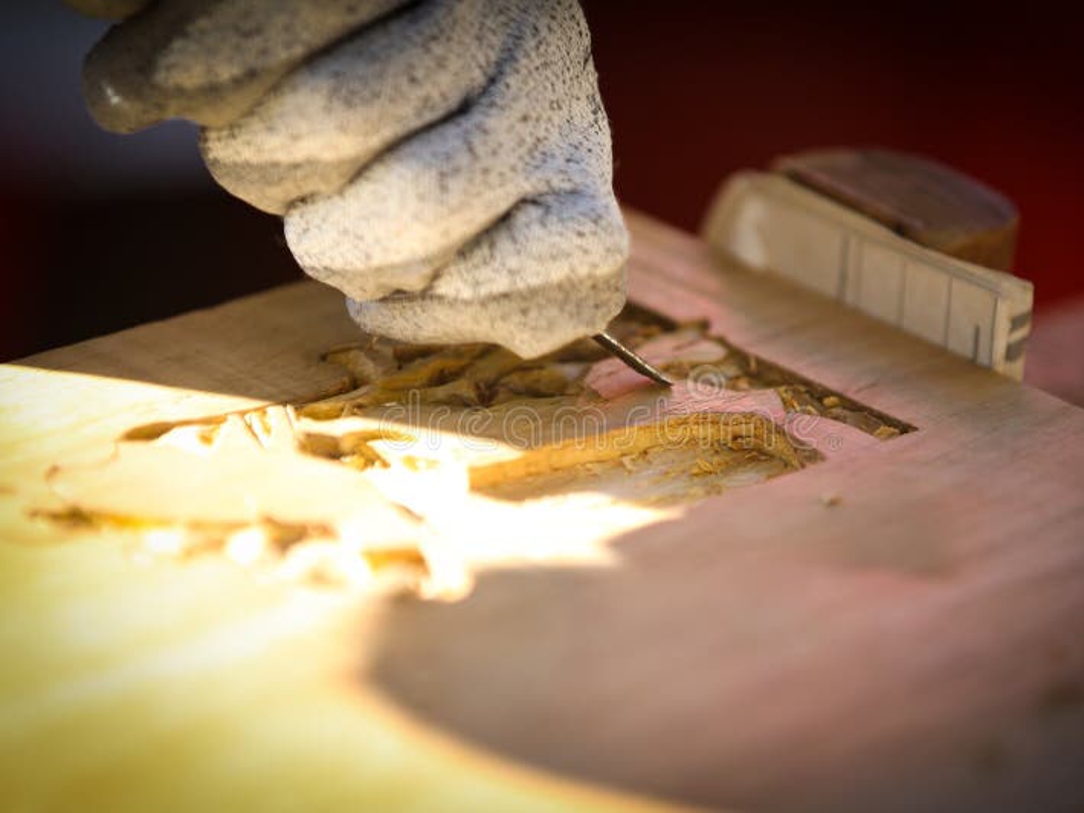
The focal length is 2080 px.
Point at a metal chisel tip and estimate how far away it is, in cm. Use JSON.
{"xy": [631, 359], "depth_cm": 40.1}
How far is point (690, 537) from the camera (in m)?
0.353
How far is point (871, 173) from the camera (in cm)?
45.6
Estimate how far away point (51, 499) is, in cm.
36.0
